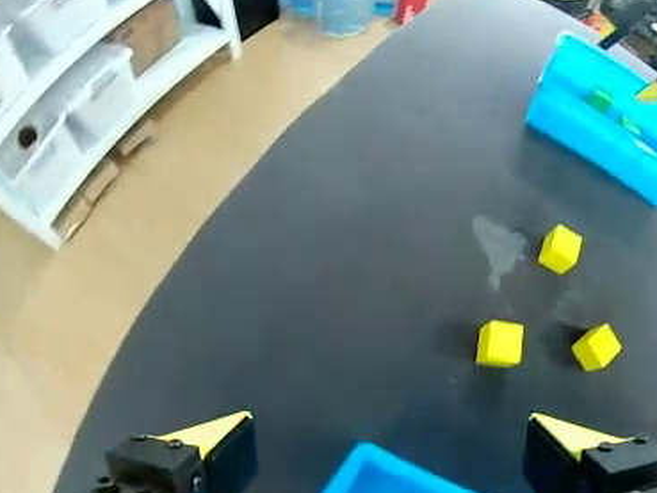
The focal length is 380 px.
**Question:** how far away is the spot at (515,385) from the camera in this shot
I need it in cm. Answer in JSON.
**Answer:** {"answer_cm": 28.0}

**Question:** Find the distance between the spot at (474,102) and the camera. I need it in cm. Answer in JSON.
**Answer:** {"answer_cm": 41.9}

**Question:** How far off is the spot at (362,483) from whoever took this picture (cm)? Answer in JSON.
**Answer:** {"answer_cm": 25.6}

**Question:** how far away is the spot at (515,385) from the spot at (513,403)
I need it in cm. Answer in JSON.
**Answer:** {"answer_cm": 1.6}

